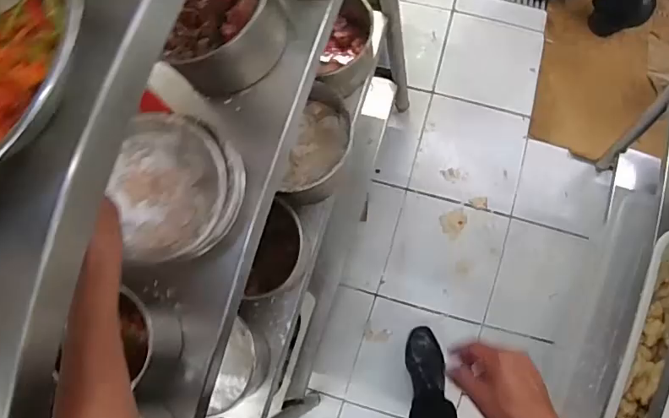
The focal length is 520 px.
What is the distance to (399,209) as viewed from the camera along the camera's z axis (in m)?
1.449

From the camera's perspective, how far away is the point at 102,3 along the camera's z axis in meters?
0.310

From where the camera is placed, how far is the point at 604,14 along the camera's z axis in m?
1.324

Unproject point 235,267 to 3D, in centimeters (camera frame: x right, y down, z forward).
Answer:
(-11.7, 6.8, 59.9)

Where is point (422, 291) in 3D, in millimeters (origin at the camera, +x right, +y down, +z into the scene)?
(242, 227, 1405)

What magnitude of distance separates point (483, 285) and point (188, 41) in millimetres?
1079

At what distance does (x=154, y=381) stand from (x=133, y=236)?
0.180 meters

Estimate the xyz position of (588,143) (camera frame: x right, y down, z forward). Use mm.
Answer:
(748, -194, 1391)

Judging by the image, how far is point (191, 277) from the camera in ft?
1.971

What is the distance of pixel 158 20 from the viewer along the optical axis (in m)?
0.314

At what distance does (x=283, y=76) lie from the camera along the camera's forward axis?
639 mm

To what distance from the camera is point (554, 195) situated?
1.386m

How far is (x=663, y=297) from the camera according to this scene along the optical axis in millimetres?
747

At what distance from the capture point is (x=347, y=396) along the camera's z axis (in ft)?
4.488
